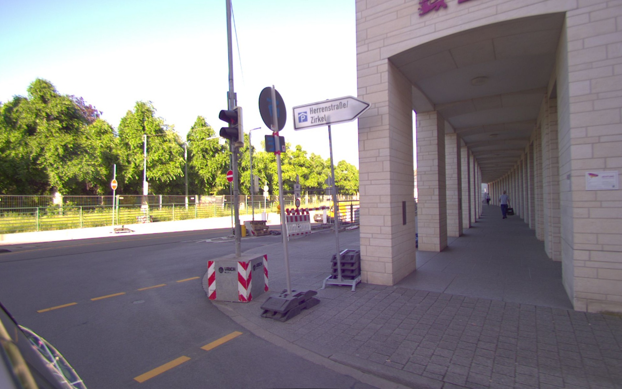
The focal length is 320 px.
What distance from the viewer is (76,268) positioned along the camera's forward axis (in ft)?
27.4

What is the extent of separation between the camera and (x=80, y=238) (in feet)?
58.1

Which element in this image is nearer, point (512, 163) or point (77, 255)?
point (77, 255)

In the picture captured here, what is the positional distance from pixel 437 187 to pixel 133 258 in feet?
30.0

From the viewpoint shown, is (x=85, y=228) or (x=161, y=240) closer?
(x=161, y=240)

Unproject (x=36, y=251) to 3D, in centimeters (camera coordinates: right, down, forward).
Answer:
(-1060, 223, 1269)

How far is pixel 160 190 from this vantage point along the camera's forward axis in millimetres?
38437

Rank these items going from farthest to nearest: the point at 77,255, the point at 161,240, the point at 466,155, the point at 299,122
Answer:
the point at 161,240
the point at 466,155
the point at 77,255
the point at 299,122

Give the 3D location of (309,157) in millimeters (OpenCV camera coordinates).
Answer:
(643, -6512, 60295)

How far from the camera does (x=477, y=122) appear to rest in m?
10.5

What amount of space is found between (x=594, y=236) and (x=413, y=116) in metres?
3.44

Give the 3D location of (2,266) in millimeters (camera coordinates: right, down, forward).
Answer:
(-8382, 1969, 8932)

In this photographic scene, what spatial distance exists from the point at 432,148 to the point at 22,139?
26.7m

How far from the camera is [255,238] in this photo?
16.7 m

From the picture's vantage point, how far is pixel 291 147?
16.4 feet

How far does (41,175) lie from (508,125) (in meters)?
29.4

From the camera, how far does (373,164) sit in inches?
211

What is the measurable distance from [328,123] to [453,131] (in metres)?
7.80

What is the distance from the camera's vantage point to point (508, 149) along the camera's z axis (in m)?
16.8

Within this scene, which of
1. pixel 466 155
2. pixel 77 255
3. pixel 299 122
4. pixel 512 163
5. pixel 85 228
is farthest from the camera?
pixel 512 163

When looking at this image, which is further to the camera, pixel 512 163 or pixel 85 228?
pixel 512 163

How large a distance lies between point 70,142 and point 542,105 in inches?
1047

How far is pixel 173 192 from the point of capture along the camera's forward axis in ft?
158
